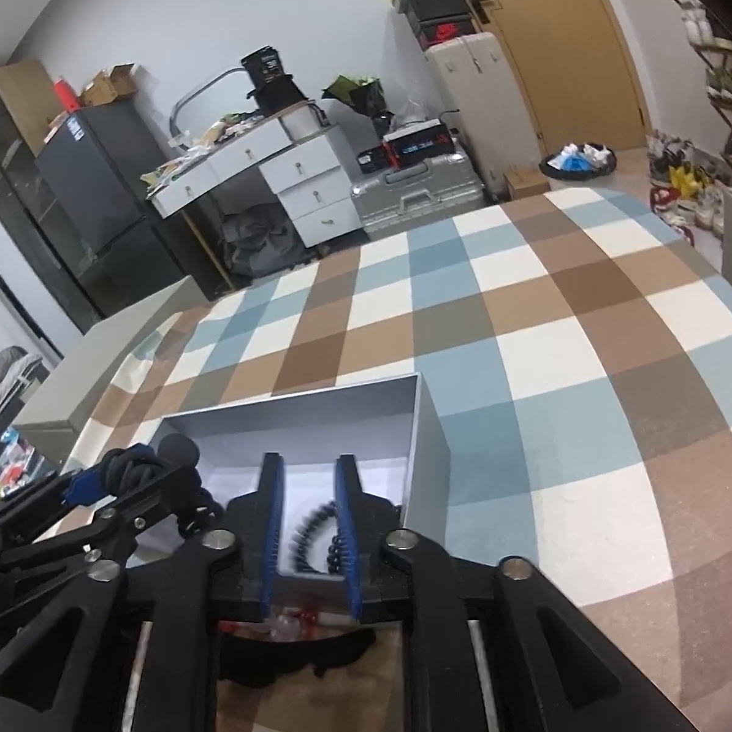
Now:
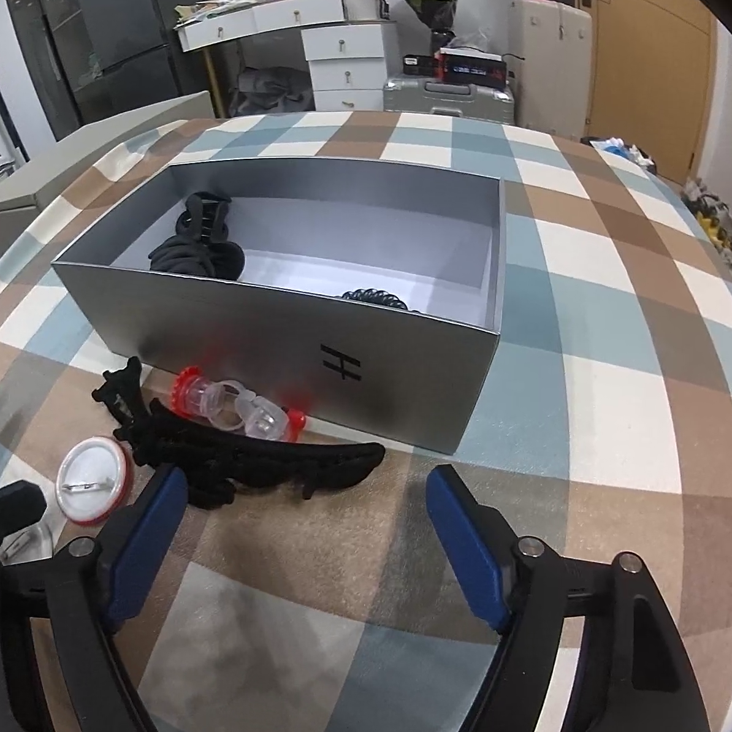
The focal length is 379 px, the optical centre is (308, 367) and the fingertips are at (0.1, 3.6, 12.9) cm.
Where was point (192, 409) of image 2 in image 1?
[235, 630]
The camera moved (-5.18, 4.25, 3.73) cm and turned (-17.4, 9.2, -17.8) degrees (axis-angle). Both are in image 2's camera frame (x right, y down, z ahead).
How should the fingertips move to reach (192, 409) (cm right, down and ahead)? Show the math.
In image 1: (235, 630)
Lens distortion: too large to triangulate
Estimated depth: about 14.2 cm
Right of the camera: about -4.5 cm
Down from the camera: about 1.6 cm
Offset = (right, down, depth) - fingertips = (-4.5, 1.6, 14.2) - (0.1, 3.6, 12.9) = (-4.6, -2.0, 1.3) cm
Is that point where the fingertips would close? no
